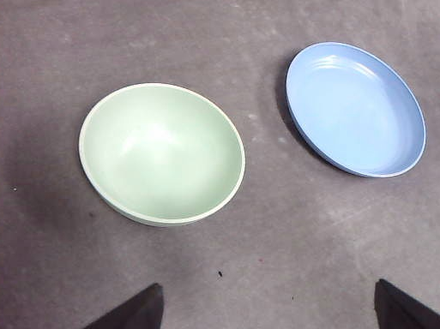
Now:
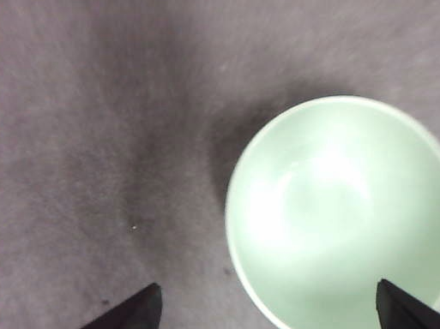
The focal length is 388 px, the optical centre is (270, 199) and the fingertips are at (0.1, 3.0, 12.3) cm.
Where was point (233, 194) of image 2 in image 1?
[83, 149]
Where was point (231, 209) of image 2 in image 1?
[84, 159]
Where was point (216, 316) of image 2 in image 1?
[85, 245]
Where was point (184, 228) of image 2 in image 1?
[55, 187]
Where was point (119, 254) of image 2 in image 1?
[3, 207]
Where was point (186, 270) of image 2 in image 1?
[58, 215]
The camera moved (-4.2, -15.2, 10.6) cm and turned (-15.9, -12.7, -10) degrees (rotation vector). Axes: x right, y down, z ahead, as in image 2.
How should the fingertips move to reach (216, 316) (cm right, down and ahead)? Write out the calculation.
Match in image 1: (85, 245)
Lens distortion: small
Corrected for the turn = (85, 245) rotated by (15.9, 12.7, 10) degrees = (184, 113)
Parallax in y = 113 - 316 = -203 px
Pixels from centre = 113 - 199 = -86 px
Depth = (focal length * move down - pixels from centre * move ahead) / parallax = (388 * (-15.2) - (-86) * 10.6) / (-203) = (-5897.6 - (-911.6)) / (-203) = -4986 / (-203) = 24.6 cm
Right of the camera = (x - centre x) * depth / focal length = (216 - 270) * 24.6 / 388 = -3.4 cm
Down from the camera = (y - centre y) * depth / focal length = (316 - 199) * 24.6 / 388 = 7.4 cm
From the fingertips = (right, down, depth) - fingertips = (-3.4, 7.4, 24.6) - (0.1, 3.0, 12.3) = (-3.5, 4.4, 12.3) cm
Would closing now pinch that exact spot? no
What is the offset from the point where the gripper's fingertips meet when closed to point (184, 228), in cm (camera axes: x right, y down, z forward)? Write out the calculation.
Match in image 1: (55, 187)
Lens distortion: small
Corrected for the turn = (55, 187) rotated by (15.9, 12.7, 10) degrees = (162, 52)
Parallax in y = 52 - 228 = -176 px
Pixels from centre = 52 - 199 = -147 px
Depth = (focal length * move down - pixels from centre * move ahead) / parallax = (388 * (-15.2) - (-147) * 10.6) / (-176) = (-5897.6 - (-1558.2)) / (-176) = -4339.4 / (-176) = 24.7 cm
Right of the camera = (x - centre x) * depth / focal length = (184 - 270) * 24.7 / 388 = -5.5 cm
Down from the camera = (y - centre y) * depth / focal length = (228 - 199) * 24.7 / 388 = 1.8 cm
From the fingertips = (right, down, depth) - fingertips = (-5.5, 1.8, 24.7) - (0.1, 3.0, 12.3) = (-5.6, -1.2, 12.4) cm
Would closing now pinch that exact spot? no
